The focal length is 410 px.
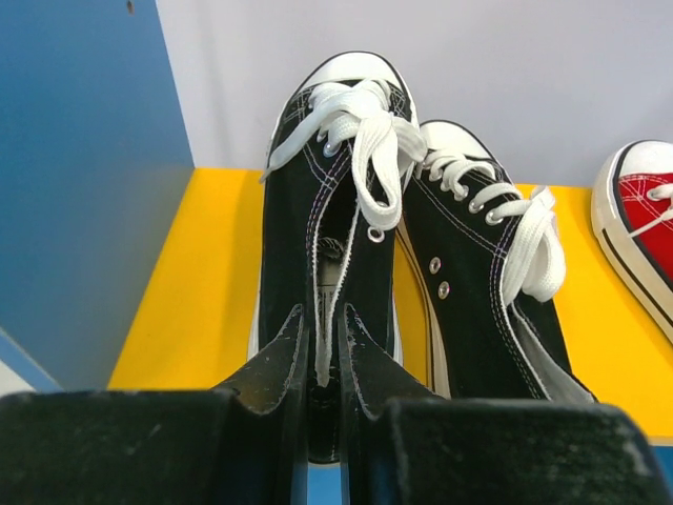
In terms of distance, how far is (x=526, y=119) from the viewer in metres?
0.42

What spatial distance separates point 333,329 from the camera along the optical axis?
115mm

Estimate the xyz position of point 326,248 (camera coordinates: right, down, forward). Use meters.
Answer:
(-0.004, -0.003, 0.151)

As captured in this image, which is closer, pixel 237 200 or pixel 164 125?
pixel 164 125

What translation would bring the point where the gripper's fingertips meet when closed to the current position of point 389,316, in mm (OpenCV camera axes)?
(24, 2, 6)

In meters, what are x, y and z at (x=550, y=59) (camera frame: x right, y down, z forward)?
(0.196, -0.180, 0.373)

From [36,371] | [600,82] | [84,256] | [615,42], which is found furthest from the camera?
[600,82]

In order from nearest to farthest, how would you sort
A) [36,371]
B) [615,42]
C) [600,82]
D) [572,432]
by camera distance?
[572,432] → [36,371] → [615,42] → [600,82]

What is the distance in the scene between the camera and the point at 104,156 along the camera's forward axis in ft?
0.63

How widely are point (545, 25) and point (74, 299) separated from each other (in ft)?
1.33

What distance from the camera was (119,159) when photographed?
20.4 centimetres

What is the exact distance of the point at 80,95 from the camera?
16.9 cm

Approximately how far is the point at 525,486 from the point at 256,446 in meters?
0.02

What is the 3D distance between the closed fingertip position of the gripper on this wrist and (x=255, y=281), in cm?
11.6

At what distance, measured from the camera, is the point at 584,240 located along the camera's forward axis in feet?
0.97

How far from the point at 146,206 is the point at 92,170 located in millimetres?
60

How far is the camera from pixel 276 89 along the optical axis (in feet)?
1.30

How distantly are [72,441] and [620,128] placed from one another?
0.52m

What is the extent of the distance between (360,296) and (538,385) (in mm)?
75

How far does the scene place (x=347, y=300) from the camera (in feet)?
0.46

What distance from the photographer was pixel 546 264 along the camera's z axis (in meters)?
0.18

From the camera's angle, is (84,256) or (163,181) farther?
(163,181)

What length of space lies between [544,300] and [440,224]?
0.231 ft

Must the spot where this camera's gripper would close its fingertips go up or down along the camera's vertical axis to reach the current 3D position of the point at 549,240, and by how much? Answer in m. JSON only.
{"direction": "up", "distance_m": 0.027}

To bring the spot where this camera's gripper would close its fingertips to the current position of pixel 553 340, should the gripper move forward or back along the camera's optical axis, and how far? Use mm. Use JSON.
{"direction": "forward", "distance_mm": 32}

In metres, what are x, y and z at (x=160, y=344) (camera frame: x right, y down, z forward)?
(-0.095, 0.048, 0.222)
